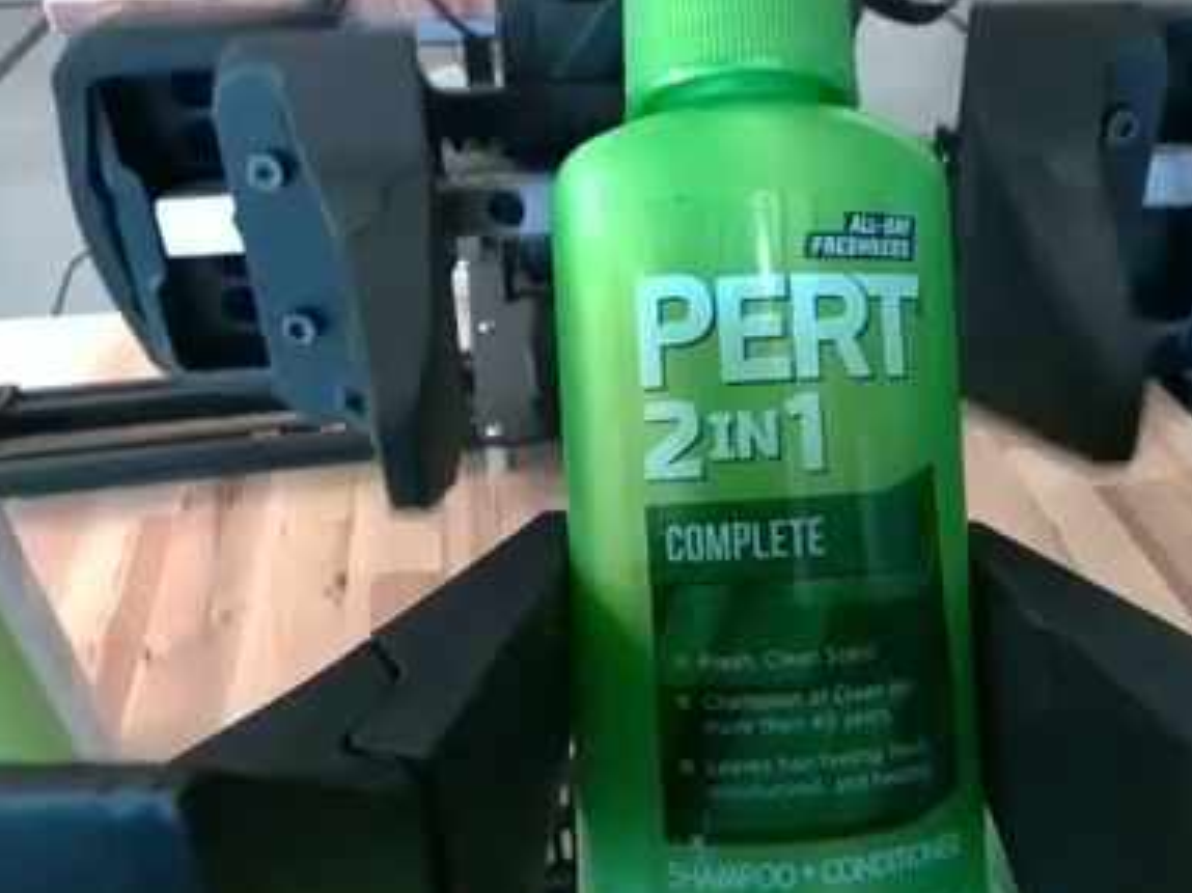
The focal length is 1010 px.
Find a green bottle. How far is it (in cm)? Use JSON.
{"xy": [782, 816], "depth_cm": 8.6}
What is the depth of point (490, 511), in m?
0.545
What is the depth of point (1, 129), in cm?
317.8
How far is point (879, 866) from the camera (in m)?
0.086
